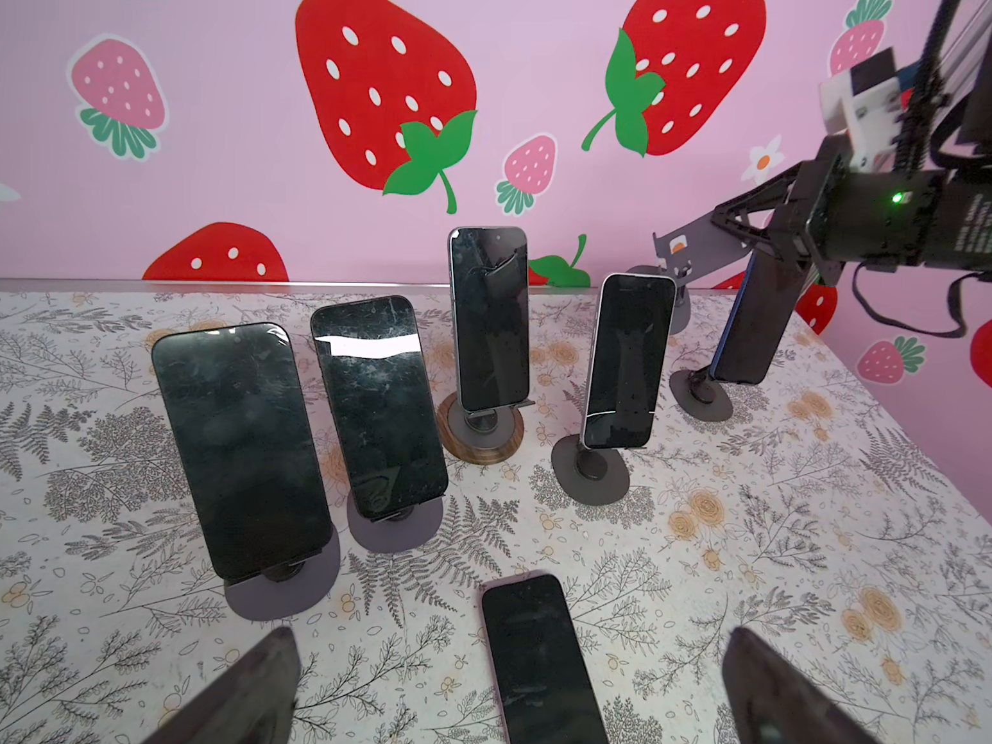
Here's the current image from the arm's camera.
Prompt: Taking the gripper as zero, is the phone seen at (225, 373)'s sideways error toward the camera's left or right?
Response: left

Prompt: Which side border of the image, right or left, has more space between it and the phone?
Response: right

